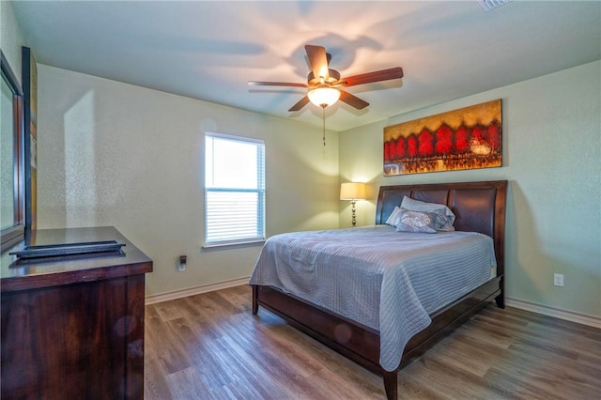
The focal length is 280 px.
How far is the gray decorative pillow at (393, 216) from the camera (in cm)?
372.1
